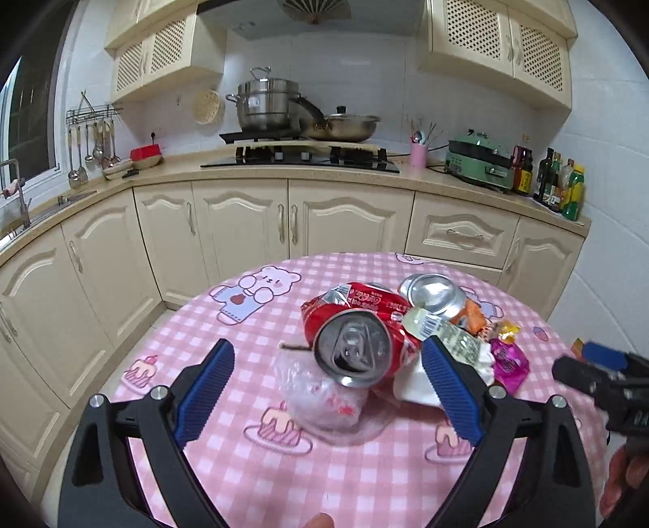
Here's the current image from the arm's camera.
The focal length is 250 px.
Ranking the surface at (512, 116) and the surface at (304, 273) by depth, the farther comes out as the surface at (512, 116).
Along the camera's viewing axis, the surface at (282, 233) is 34.0 in out.
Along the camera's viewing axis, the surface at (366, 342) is 5.8 in out.
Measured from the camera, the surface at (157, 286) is 45.9 in away.
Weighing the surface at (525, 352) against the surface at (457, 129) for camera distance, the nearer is the surface at (525, 352).
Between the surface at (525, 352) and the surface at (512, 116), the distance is 53.5 in.
